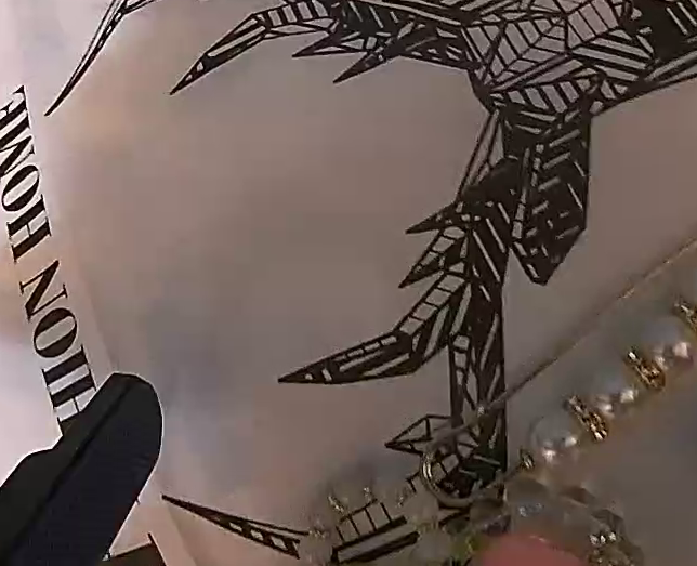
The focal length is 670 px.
how much behind the pearl safety-pin brooch at (618,349) is the spot at pixel (97,356)
Use cm. Format: JSON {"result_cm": 2.5}
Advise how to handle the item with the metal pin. Gently, avoiding the sharp point
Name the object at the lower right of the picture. A beaded pin brooch
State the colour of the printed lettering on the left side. Black
